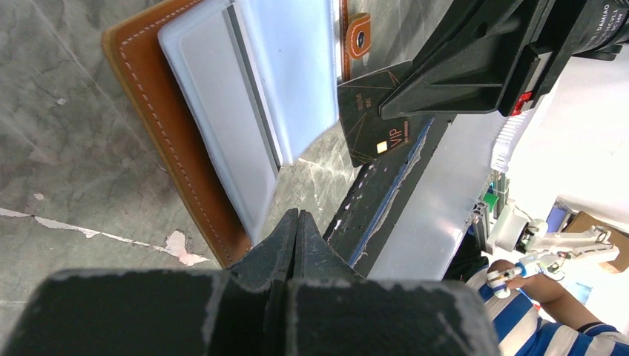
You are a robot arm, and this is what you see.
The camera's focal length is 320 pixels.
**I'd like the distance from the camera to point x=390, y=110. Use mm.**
It's roughly 230mm from the lens.

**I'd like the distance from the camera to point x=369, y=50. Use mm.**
It's roughly 226mm from the lens.

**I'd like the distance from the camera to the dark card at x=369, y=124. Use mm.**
It's roughly 242mm from the lens.

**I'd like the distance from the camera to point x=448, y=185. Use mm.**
It's roughly 496mm from the lens.

